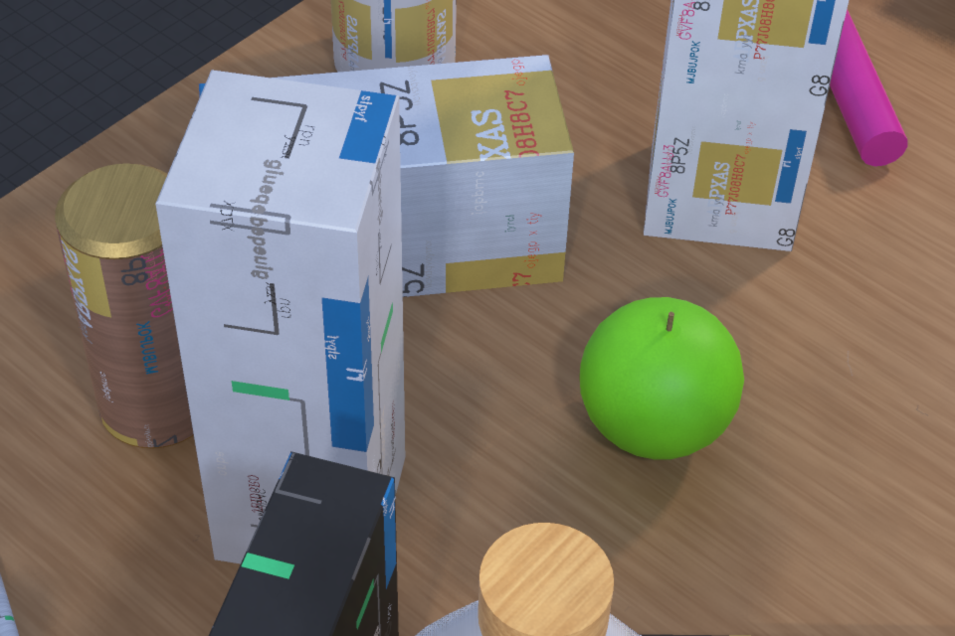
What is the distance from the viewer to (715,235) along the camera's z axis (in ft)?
2.91

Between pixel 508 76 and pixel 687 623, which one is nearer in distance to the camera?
pixel 687 623

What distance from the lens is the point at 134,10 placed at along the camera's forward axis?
7.637 ft

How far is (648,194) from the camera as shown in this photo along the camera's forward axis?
893 millimetres

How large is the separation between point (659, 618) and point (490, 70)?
0.27 m

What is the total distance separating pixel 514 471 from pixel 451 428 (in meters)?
0.04

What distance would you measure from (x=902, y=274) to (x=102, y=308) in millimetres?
395

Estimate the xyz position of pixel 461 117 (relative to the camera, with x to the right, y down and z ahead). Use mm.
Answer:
(-8, -92, 819)

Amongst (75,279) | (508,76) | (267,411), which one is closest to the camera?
(267,411)

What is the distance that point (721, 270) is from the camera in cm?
88.1

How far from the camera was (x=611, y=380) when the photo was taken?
30.16 inches

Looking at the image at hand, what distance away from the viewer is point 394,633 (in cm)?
65.4

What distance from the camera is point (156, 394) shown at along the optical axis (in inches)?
30.30

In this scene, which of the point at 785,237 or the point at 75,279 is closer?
the point at 75,279

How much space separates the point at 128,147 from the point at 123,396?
20.2cm

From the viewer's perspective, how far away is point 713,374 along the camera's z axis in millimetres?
763

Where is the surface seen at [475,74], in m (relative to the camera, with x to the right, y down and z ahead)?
(-0.001, -0.115, 0.839)

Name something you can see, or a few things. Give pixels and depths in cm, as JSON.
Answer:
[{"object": "box", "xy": [286, 286], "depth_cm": 62.0}]
